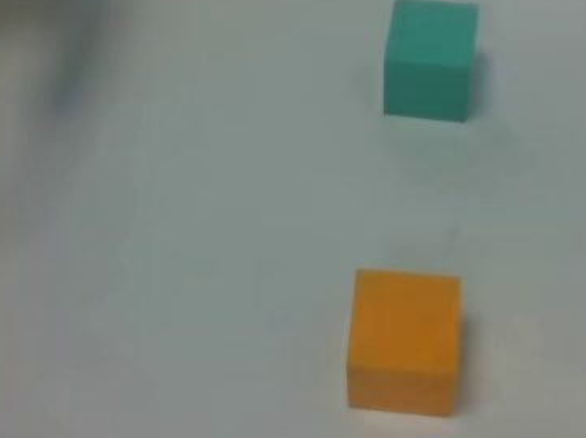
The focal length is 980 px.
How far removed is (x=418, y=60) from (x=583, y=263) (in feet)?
0.378

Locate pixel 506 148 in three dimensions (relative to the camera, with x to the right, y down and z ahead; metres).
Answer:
(0.100, -0.033, 0.453)

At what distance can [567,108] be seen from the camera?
0.467 m

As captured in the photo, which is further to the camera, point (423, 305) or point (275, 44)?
point (275, 44)

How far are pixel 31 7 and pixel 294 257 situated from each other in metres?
0.212

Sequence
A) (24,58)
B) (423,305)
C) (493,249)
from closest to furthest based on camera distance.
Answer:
1. (423,305)
2. (493,249)
3. (24,58)

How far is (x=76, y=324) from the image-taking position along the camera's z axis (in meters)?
0.404

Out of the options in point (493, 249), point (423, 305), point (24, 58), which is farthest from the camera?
point (24, 58)

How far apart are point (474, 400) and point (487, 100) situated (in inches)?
6.26

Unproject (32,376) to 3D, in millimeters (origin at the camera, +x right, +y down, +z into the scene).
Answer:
(-102, 62, 391)

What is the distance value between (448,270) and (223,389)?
10.7cm

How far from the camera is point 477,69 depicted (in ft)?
1.586

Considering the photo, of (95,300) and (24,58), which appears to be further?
(24,58)

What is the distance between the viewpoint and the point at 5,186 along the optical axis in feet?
1.466

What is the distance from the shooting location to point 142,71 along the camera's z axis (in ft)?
1.603

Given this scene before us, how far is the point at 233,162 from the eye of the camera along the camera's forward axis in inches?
17.80

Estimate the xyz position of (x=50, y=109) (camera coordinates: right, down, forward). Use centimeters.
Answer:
(-11.7, -5.3, 47.4)

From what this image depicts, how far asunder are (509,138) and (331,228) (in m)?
0.099

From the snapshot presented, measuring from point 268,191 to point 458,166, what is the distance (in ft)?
0.289

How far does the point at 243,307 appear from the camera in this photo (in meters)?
0.407

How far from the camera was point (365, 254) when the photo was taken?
16.57 inches

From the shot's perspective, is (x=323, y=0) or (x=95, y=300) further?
(x=323, y=0)

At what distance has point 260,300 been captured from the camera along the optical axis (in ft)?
1.342
